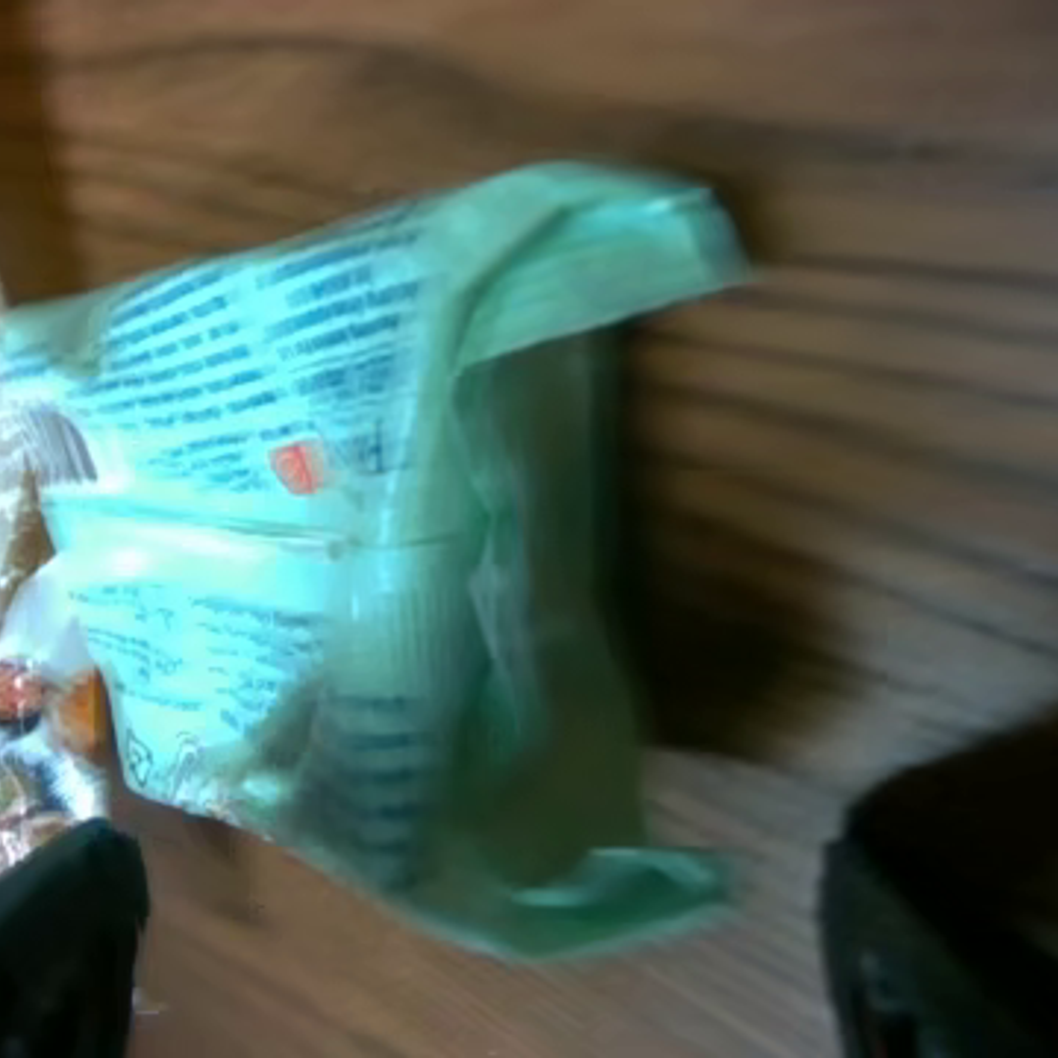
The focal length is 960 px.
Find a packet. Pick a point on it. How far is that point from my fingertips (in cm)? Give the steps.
Where the fingertips would meet: at (501, 875), depth: about 9.5 cm
Packet: at (404, 633), depth: about 7.3 cm
Ahead = object depth - fingertip depth = 7.3 - 9.5 = -2.2 cm
Right of the fingertips: about -0.7 cm
Down from the fingertips: about -2.7 cm
Straight-line distance = sqrt(ahead^2 + right^2 + down^2) = sqrt((-2.2)^2 + (-0.7)^2 + (-2.7)^2) = 3.6 cm
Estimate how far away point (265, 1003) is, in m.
0.209
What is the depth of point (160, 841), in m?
0.217
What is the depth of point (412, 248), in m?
0.070
